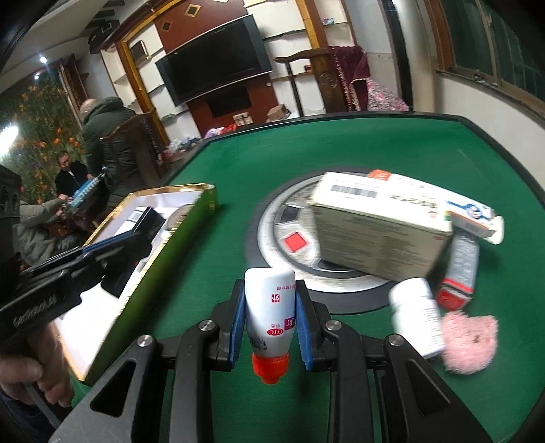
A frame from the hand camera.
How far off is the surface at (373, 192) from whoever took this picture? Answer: 0.132 meters
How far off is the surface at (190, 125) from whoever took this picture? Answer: 2.240 meters
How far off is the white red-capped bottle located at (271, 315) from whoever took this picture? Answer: 0.096 meters
